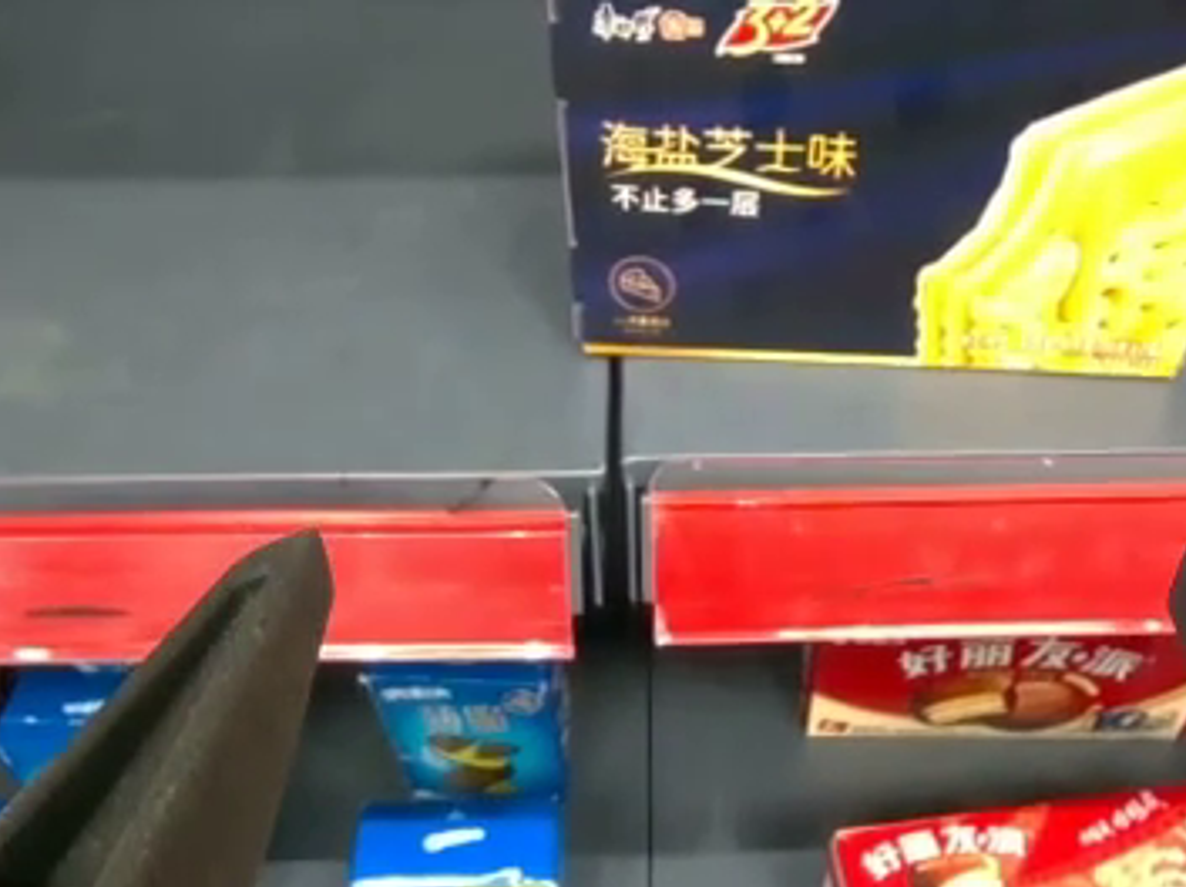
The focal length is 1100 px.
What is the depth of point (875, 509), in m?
0.267
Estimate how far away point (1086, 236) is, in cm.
25.7
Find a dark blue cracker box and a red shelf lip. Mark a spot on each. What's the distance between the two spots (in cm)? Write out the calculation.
Dark blue cracker box: at (472, 717), depth ≈ 59.9 cm
Red shelf lip: at (55, 586), depth ≈ 27.3 cm
Difference across the image ≈ 7.9 cm
Depth difference = 59.9 − 27.3 = 32.6 cm
Total distance = √(difference across the image² + depth difference²) = √(7.9² + 32.6²) = 33.5 cm
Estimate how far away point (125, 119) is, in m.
0.382
